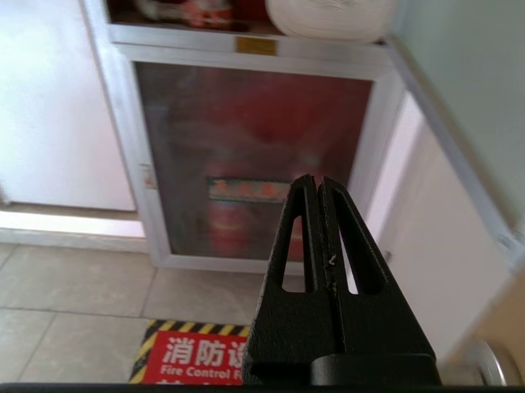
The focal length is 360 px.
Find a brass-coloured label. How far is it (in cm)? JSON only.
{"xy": [252, 45], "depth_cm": 76.7}
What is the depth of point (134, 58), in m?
0.792
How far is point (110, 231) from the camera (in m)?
1.435
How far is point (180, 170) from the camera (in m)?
0.996
